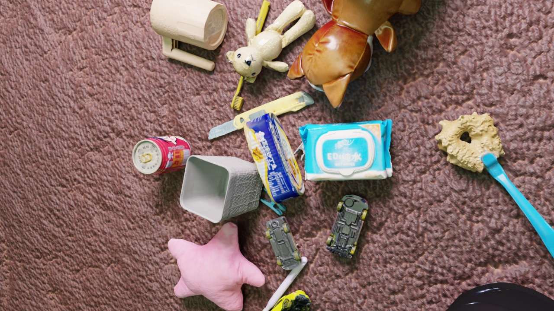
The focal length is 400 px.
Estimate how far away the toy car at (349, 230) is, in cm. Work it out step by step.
Opposite edges: (357, 195), (337, 254)
Real span ~ 10.1 cm
Span in pixels = sqrt((357 - 337)**2 + (254 - 195)**2) = 62 px
Depth = focal length * real span / span in pixels = 400 * 10.1 / 62 = 65.2 cm
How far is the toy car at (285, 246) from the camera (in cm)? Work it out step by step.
Opposite edges: (273, 219), (292, 269)
Real span ~ 9.3 cm
Span in pixels = sqrt((292 - 273)**2 + (269 - 219)**2) = 53 px
Depth = focal length * real span / span in pixels = 400 * 9.3 / 53 = 70.2 cm
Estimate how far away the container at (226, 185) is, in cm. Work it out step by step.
Opposite edges: (181, 188), (262, 188)
Real span ~ 13.5 cm
Span in pixels = 262 - 181 = 81 px
Depth = focal length * real span / span in pixels = 400 * 13.5 / 81 = 66.7 cm
